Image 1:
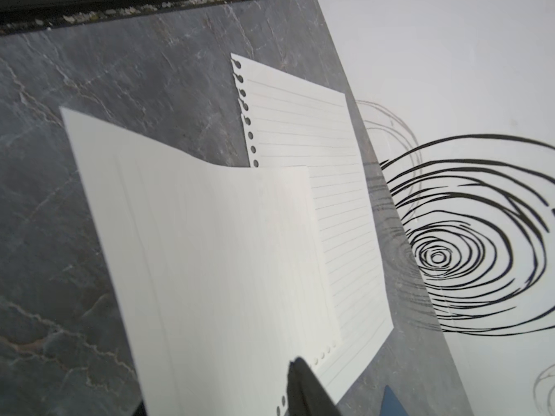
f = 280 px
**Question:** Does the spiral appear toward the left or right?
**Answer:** right

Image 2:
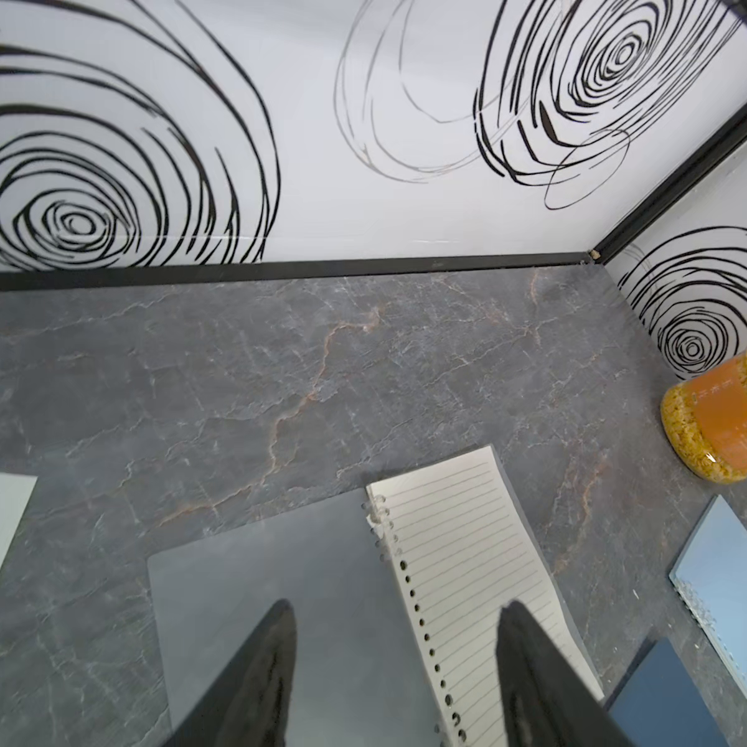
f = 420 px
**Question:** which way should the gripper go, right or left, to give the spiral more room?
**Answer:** right

